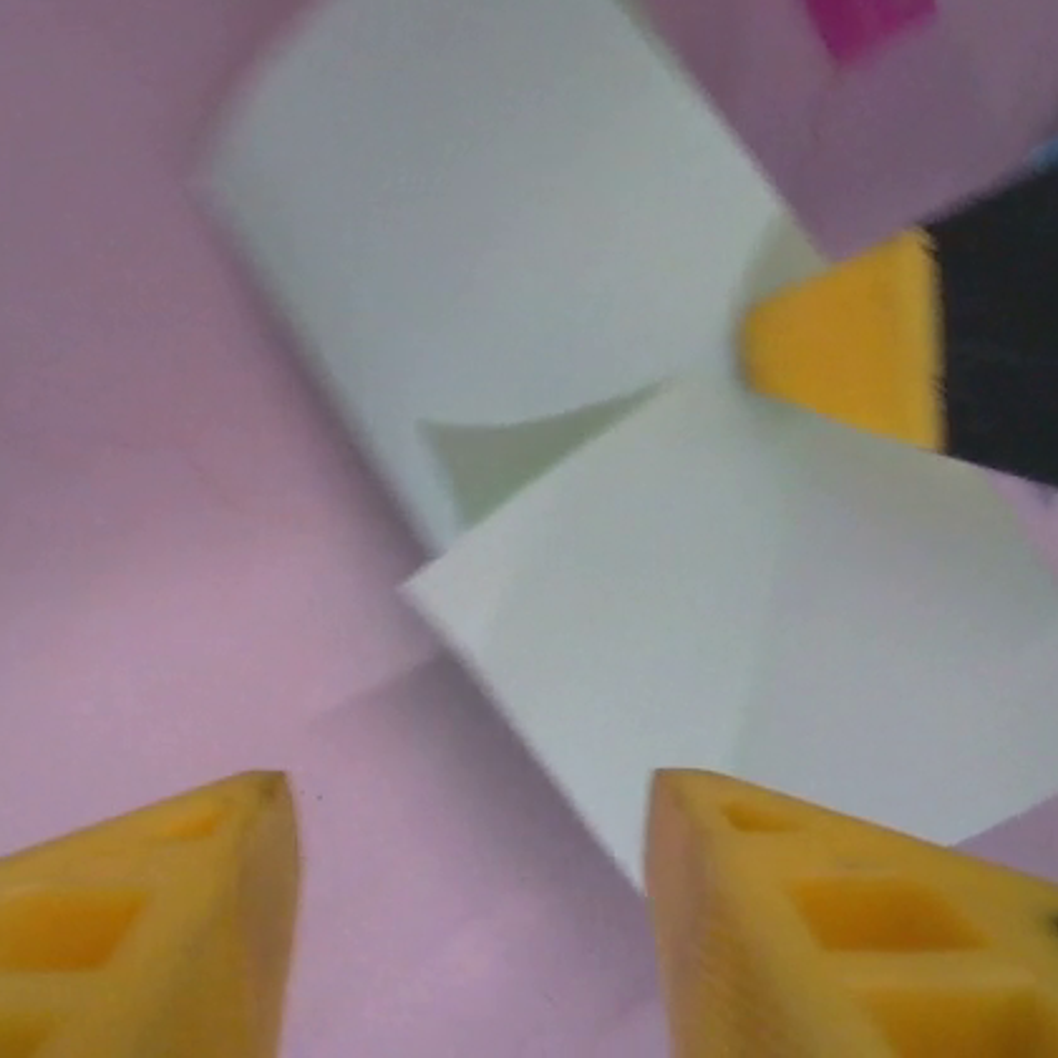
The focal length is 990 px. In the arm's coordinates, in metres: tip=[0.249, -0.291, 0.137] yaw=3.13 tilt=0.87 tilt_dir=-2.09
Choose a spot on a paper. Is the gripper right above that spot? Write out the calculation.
Paper: pixel (512, 238)
Going straight down, the gripper lands at: (164, 781)
Error right in the picture ≈ 0.046 m
Error up in the picture ≈ 0.102 m
Picture right, in the arm's axes = (cos(yaw), sin(yaw)) = (cos(3.13), sin(3.13)) = (-1.000, 0.012)
Picture up, in the arm's axes = (-sin(yaw), cos(yaw)) = (-0.012, -1.000)
Move = error right × picture right + error up × picture up = 0.046 × (-1.000, 0.012) + 0.102 × (-0.012, -1.000) = (-0.047, -0.101) m
Goal = tip + move = (0.249, -0.291) + (-0.047, -0.101) = (0.202, -0.392) m
Distance to move = √((-0.047)² + (-0.101)²) = 0.111 m
Lined up (within 0.02 m)? 0.111 ≥ 0.02, so no
